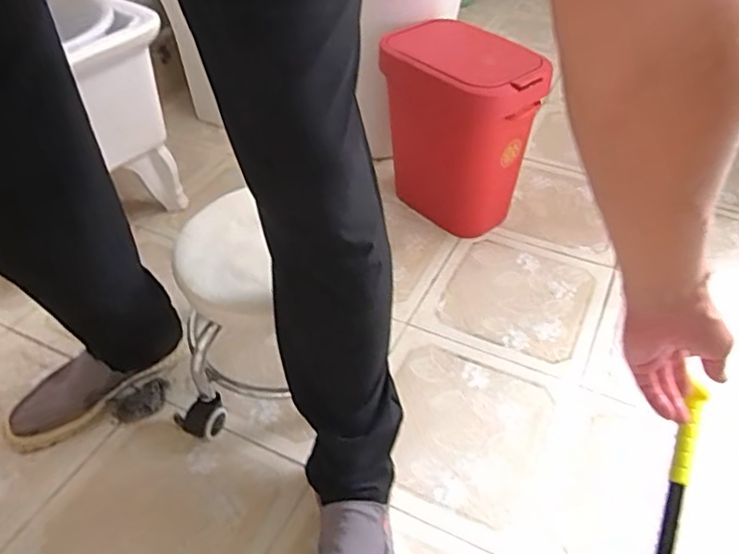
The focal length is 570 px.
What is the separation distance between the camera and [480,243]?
3.705 feet

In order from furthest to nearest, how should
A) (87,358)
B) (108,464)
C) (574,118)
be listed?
(87,358) → (108,464) → (574,118)

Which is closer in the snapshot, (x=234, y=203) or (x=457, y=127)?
(x=234, y=203)

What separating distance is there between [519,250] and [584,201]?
0.746ft

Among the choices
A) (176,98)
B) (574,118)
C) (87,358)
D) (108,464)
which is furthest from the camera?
(176,98)

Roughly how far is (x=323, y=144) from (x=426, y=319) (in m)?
0.58

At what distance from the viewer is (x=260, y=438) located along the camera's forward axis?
835 mm

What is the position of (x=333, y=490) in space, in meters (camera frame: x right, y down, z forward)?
(-0.041, 0.251, 0.672)

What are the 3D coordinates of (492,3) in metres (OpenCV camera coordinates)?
(0.449, -0.996, 2.043)

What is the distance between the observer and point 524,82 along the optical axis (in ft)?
3.00

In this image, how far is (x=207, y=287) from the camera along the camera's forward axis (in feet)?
2.42

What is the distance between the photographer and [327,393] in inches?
25.17

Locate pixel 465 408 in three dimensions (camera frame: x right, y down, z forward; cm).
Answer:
(14.7, 20.2, 86.1)

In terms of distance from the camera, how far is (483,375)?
88.7 cm

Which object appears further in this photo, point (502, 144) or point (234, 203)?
point (502, 144)

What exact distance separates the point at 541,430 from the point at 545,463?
5.1 cm

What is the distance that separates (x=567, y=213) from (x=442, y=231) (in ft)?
0.93

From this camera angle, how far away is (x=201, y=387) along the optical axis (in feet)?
2.64

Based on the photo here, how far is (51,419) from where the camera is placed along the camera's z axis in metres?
0.85

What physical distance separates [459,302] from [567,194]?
0.41 metres

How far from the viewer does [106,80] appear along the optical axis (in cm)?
101.3

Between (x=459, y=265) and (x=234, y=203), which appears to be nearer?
(x=234, y=203)

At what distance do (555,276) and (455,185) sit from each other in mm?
259
